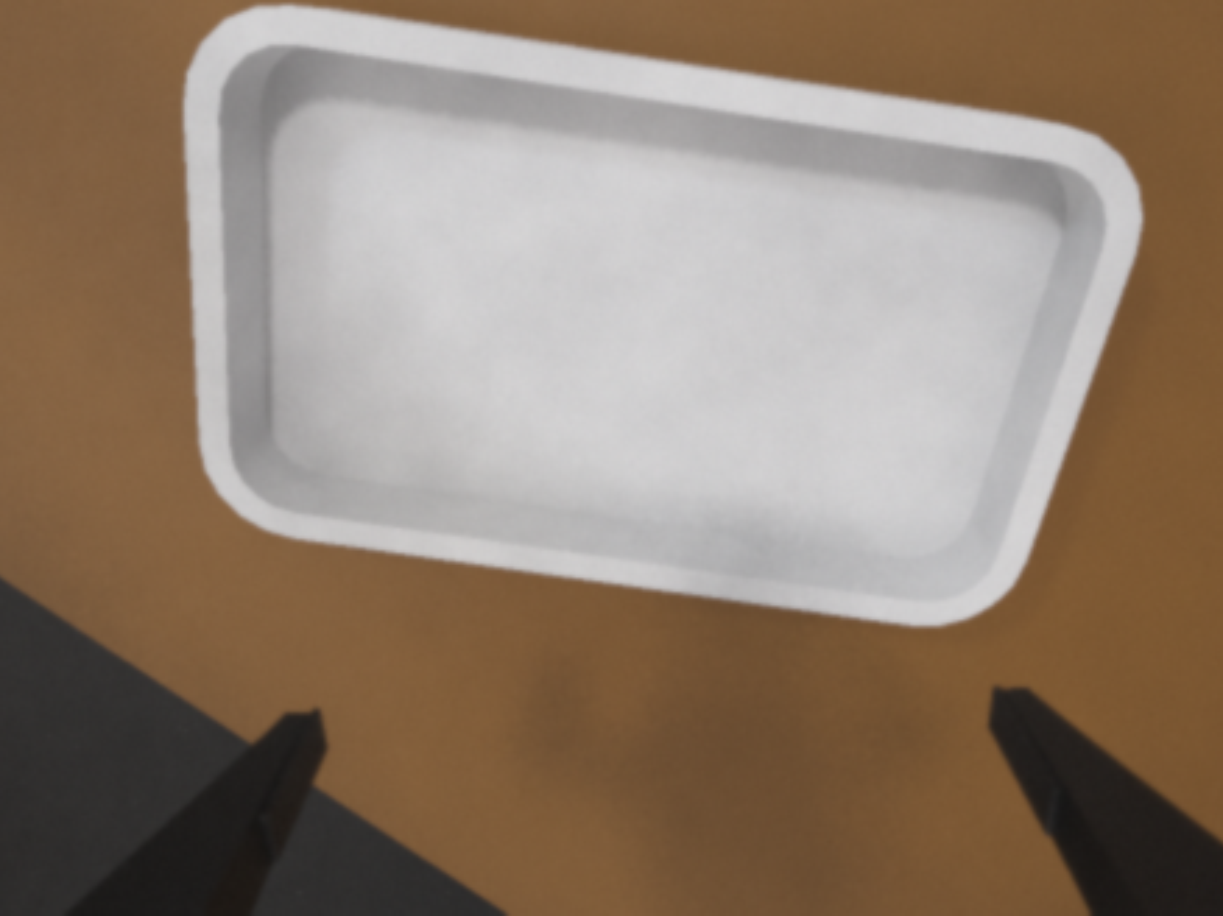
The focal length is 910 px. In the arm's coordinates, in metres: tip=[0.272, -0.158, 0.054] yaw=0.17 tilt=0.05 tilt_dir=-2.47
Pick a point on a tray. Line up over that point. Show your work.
Tray: pixel (638, 314)
Spot straight below the gripper: (666, 336)
Gap right in the picture ≈ -0.007 m
Gap up in the picture ≈ 0.006 m
Picture right, in the arm's axes = (cos(yaw), sin(yaw)) = (cos(0.17), sin(0.17)) = (0.986, 0.169)
Picture up, in the arm's axes = (-sin(yaw), cos(yaw)) = (-0.169, 0.986)
Move = gap right * picture right + gap up * picture up = -0.007 * (0.986, 0.169) + 0.006 * (-0.169, 0.986) = (-0.008, 0.005) m
New position = tip + move = (0.272, -0.158) + (-0.008, 0.005) = (0.264, -0.153) m
Length of the move = sqrt((-0.008)^2 + 0.005^2) = 0.009 m
Lined up already (within 0.02 m)? 0.009 < 0.02, so yes
